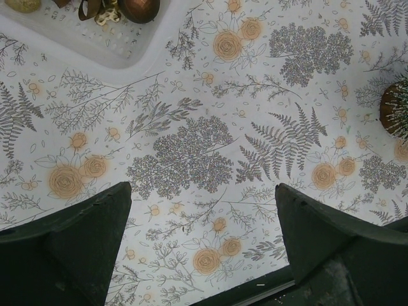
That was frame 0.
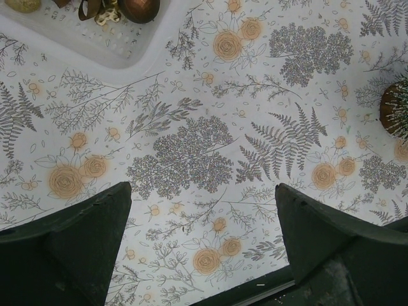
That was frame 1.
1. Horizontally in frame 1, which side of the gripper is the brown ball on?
left
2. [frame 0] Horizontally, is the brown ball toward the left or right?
left
